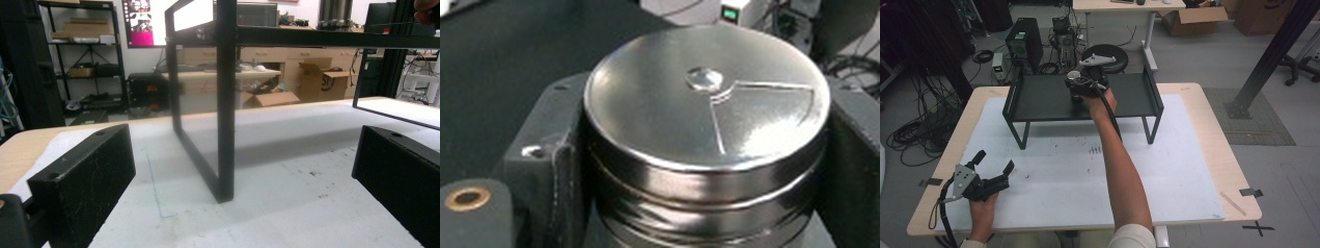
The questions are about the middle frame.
Quick one: the spot at pixel (714, 207) nearer the lens than the spot at pixel (551, 37)?

yes

What's the camera's distance to the tin at (706, 178)?

66 millimeters

For the spot at pixel (853, 72) and the spot at pixel (876, 207), which is farther from the camera?

the spot at pixel (853, 72)

Checking: how far is the spot at pixel (528, 26) from my camera right now?

253 millimeters

What depth does the camera see the spot at pixel (473, 93) at?

213 millimeters

distance from camera to the spot at pixel (638, 210)?

73 millimeters

Estimate, in the real 3D scene, the distance from the tin at (706, 178) to the spot at pixel (528, 26).

209 millimeters

